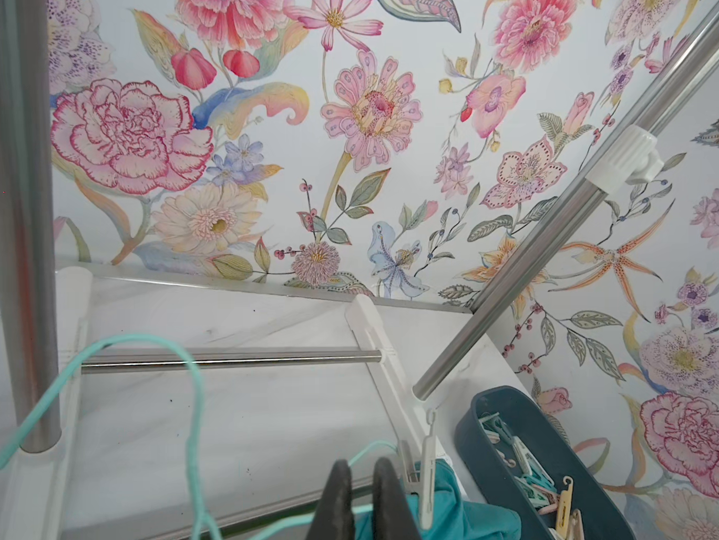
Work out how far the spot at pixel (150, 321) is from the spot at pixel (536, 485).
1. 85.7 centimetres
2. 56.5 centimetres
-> 2
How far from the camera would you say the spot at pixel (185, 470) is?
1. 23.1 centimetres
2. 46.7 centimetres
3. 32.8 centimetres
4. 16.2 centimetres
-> 3
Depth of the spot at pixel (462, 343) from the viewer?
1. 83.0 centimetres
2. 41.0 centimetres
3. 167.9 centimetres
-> 2
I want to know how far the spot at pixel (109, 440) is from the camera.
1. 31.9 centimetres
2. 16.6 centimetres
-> 1
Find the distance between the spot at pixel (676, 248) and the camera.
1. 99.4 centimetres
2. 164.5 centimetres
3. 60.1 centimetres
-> 3
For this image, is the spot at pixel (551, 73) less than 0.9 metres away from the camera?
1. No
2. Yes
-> 2
